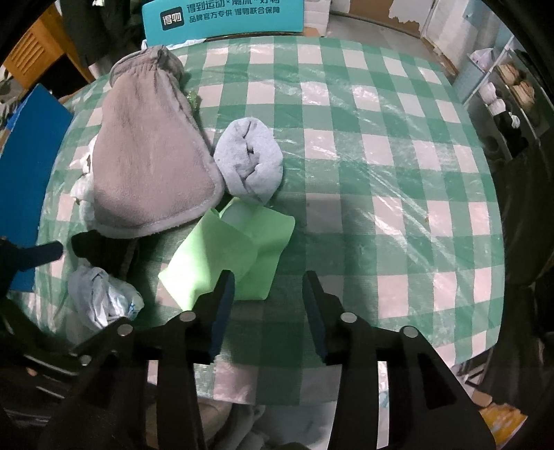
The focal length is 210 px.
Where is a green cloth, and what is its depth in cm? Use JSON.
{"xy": [204, 255], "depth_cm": 12.9}
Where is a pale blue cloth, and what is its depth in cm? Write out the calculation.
Position in the image: (249, 156)
Endpoints: (221, 174), (280, 149)
Apparent size = sqrt((280 - 221)**2 + (174 - 149)**2) = 64 px
True size ~ 4.4 cm
Depth = focal length * true size / apparent size = 210 * 4.4 / 64 = 14.4 cm
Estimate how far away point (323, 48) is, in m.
0.197
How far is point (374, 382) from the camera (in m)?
0.043
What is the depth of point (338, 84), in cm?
19.5
